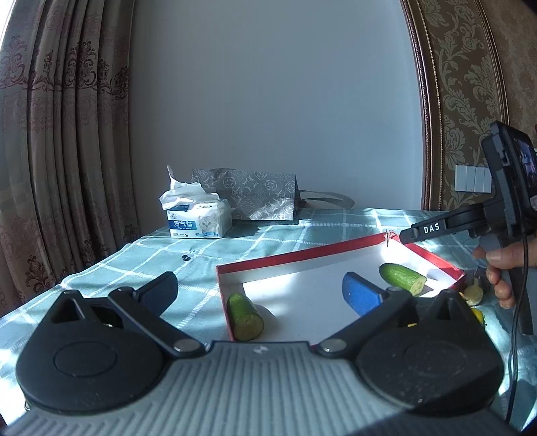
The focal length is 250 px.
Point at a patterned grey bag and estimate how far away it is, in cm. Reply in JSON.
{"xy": [248, 198], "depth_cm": 64.3}
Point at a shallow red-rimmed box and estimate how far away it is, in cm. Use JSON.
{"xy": [302, 256], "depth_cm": 38.6}
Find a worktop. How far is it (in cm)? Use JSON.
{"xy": [161, 258], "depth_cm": 45.8}
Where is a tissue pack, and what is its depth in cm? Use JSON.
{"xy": [200, 223], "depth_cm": 54.7}
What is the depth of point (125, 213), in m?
1.089
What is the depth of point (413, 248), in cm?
36.4
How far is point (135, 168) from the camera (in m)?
1.125
